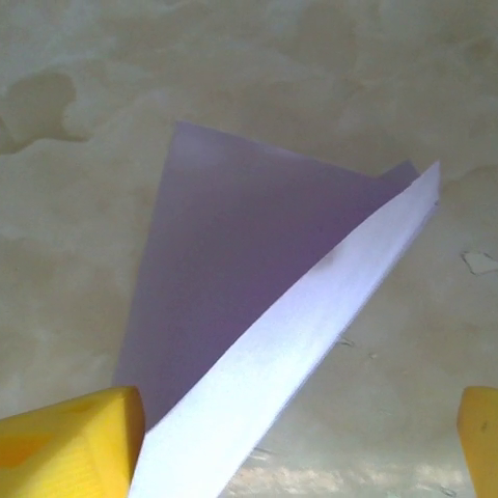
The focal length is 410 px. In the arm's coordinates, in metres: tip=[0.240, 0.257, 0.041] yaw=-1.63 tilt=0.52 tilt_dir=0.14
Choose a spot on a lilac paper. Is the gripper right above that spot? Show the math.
Lilac paper: at (250, 213)
Spot straight below the gripper: (314, 372)
Offset right in the image: about -0.019 m
Offset up in the image: about 0.051 m
Image right, in the arm's axes = (cos(yaw), sin(yaw)) = (cos(-1.63), sin(-1.63)) = (-0.059, -0.998)
Image up, in the arm's axes = (-sin(yaw), cos(yaw)) = (0.998, -0.059)
Move = offset right * image right + offset up * image up = -0.019 * (-0.059, -0.998) + 0.051 * (0.998, -0.059) = (0.052, 0.016) m
Target = tip + move = (0.240, 0.257) + (0.052, 0.016) = (0.292, 0.273) m
Length of the move = sqrt(0.052^2 + 0.016^2) = 0.054 m
Lined up (within 0.02 m)? 0.054 >= 0.02, so no
